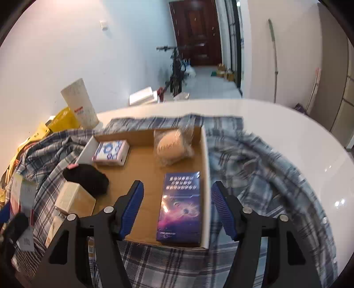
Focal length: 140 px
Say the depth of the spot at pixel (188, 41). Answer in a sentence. The spot at pixel (188, 41) has a depth from the camera of 2886 mm.
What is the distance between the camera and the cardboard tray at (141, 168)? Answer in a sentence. From the viewpoint of this photo, the cardboard tray at (141, 168) is 232 mm away.
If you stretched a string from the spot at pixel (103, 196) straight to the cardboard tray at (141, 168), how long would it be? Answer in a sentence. The spot at pixel (103, 196) and the cardboard tray at (141, 168) sit about 87 mm from each other.
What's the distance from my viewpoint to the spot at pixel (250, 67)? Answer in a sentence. The spot at pixel (250, 67) lies at roughly 996 mm from the camera.
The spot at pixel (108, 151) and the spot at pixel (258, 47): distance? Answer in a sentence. The estimated distance from the spot at pixel (258, 47) to the spot at pixel (108, 151) is 1402 mm.
